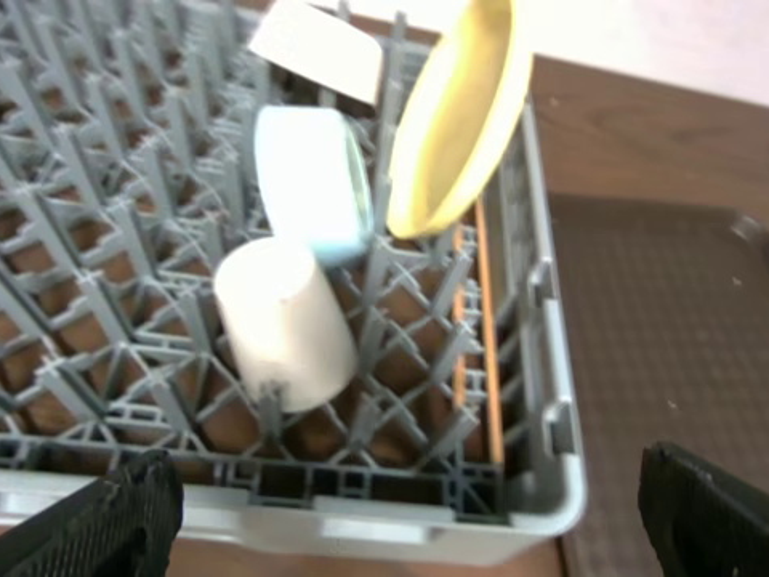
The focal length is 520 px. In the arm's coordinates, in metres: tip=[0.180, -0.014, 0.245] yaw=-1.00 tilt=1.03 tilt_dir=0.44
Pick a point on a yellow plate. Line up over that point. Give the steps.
Yellow plate: at (462, 112)
Where the gripper would land: (311, 571)
Error right in the picture: about 0.075 m
Error up in the picture: about 0.296 m
Picture right, in the arm's axes = (cos(yaw), sin(yaw)) = (cos(-1.00), sin(-1.00)) = (0.540, -0.841)
Picture up, in the arm's axes = (-sin(yaw), cos(yaw)) = (0.841, 0.540)
Move = error right * picture right + error up * picture up = 0.075 * (0.540, -0.841) + 0.296 * (0.841, 0.540) = (0.289, 0.097) m
New position = tip + move = (0.180, -0.014) + (0.289, 0.097) = (0.469, 0.083) m
Distance to move = sqrt(0.289^2 + 0.097^2) = 0.305 m
Already lined up (within 0.02 m)? 0.305 >= 0.02, so no
